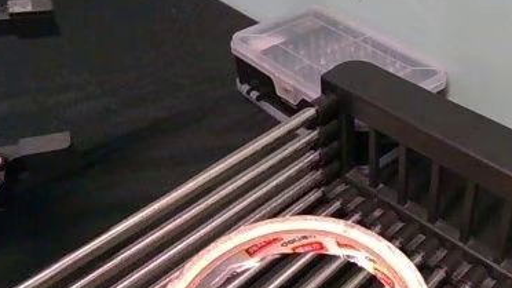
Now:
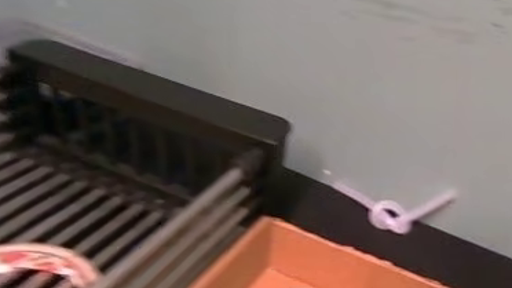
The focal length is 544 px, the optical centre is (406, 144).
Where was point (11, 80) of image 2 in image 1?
[327, 115]
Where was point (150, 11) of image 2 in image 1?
[466, 13]
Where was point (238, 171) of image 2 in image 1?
out of view
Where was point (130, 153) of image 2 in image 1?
[450, 209]
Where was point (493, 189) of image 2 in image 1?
out of view
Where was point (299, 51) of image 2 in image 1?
out of view
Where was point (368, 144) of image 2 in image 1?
out of view
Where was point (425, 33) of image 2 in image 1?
out of view
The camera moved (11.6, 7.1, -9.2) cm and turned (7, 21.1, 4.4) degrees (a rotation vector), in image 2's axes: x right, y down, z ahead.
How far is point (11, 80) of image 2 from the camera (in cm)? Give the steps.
Match in image 1: (327, 115)
Lens distortion: too large to triangulate
Depth by eye ≈ 36.9 cm
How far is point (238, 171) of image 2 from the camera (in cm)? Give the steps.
Match in image 1: out of view, so can't triangulate
Depth by eye ≈ 30.9 cm
